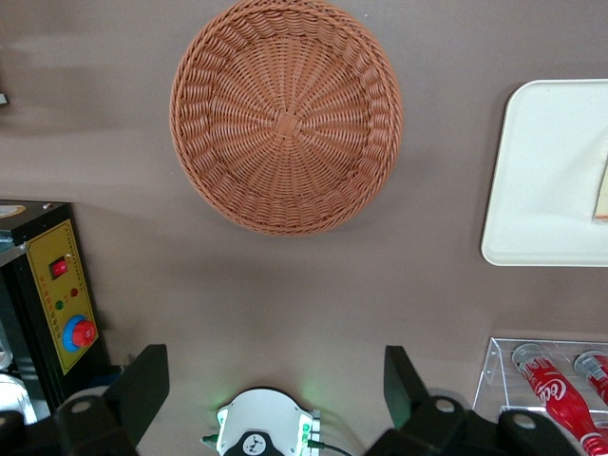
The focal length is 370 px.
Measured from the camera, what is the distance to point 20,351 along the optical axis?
0.53 metres

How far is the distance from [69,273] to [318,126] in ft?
1.47

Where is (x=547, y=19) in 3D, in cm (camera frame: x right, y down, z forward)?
(29.2, -25.9, 44.5)

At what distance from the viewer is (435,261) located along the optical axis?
1.904 ft

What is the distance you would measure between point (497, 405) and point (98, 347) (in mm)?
745

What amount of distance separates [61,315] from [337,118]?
1.667ft

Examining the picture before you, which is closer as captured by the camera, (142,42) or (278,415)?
(142,42)

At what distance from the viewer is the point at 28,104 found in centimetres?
52.4

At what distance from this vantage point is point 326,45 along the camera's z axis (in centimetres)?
45.9

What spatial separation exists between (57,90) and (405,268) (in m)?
0.57

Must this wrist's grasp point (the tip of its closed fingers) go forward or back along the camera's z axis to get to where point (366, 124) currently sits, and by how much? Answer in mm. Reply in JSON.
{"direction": "forward", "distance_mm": 330}

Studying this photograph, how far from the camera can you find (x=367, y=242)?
57.4cm

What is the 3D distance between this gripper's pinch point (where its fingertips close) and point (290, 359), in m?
0.54

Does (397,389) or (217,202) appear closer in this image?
(397,389)

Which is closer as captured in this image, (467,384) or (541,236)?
(541,236)

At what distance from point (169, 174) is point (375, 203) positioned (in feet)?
1.02

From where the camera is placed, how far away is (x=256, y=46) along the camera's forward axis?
0.47 m

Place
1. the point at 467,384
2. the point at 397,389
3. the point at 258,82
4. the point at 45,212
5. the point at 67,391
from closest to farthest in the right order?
1. the point at 397,389
2. the point at 258,82
3. the point at 45,212
4. the point at 67,391
5. the point at 467,384

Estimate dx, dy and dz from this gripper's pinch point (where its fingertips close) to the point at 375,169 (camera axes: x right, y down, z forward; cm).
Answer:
(10.2, -13.5, 31.8)

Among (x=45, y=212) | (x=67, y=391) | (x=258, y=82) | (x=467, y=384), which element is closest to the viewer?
(x=258, y=82)

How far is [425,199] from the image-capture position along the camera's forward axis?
542 mm

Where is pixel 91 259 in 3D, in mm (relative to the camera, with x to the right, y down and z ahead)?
(-363, 45, 618)

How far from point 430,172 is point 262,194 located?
0.24 meters

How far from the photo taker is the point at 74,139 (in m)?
0.54

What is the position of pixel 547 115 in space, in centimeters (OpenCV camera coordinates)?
(32.0, -15.6, 48.6)

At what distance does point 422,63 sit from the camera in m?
0.47

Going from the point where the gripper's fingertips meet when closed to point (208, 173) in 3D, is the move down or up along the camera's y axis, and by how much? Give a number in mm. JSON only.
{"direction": "up", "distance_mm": 135}
